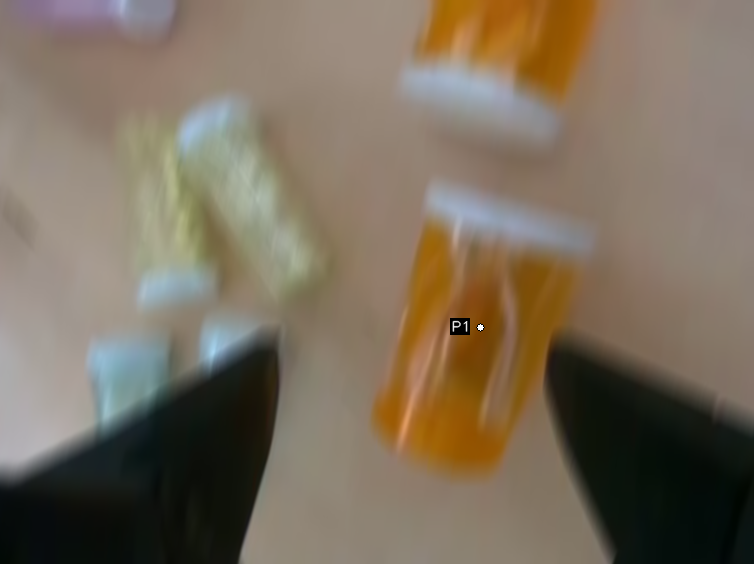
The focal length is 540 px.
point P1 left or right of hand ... right
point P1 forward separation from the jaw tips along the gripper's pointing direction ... 2 centimeters
